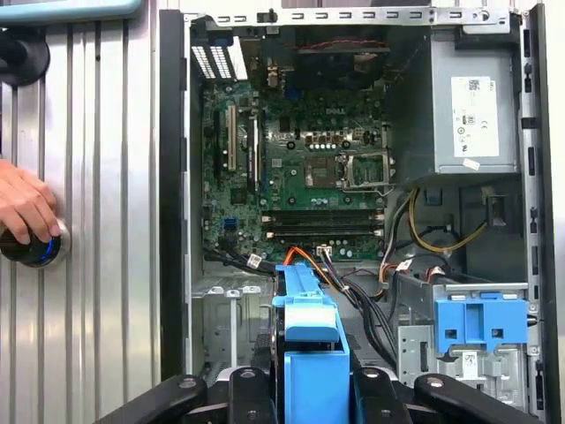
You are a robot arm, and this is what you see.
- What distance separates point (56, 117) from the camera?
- 19.5 inches
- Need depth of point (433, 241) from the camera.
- 18.6 inches
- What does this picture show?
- It shows a top-down view of an open desktop computer case with a green motherboard, a metal power supply and cables inside, while a blue and black gripper reaches in from below and a person's hand rests on a dark round object at the left.
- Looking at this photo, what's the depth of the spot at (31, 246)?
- 17.2 inches
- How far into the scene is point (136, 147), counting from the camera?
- 19.4 inches
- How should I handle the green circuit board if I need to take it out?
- Ground yourself against static first, then hold it by its edges without touching the chips or contacts.
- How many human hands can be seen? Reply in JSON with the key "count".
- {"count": 1}
